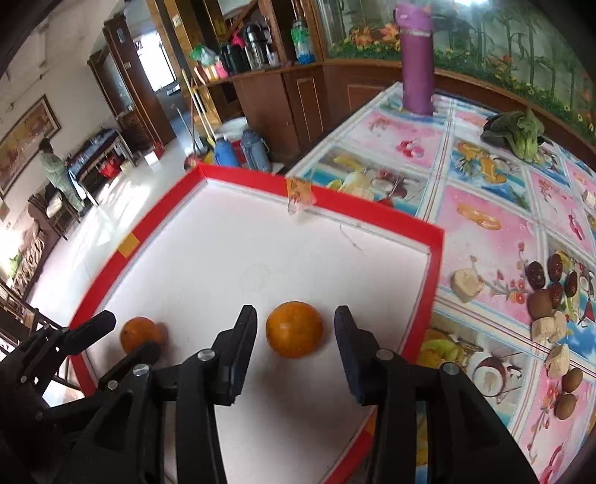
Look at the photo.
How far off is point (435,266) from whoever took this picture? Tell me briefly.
13.1 cm or so.

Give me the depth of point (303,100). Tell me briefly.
The depth is 116.7 cm.

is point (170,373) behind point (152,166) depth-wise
nope

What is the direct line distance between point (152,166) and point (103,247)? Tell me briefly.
My estimate is 134.2 cm.

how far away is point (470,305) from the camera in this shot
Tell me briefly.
Point (470,305) sits about 13.3 cm away.

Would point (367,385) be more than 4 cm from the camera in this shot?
yep

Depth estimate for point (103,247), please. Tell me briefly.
161.8 cm or so.

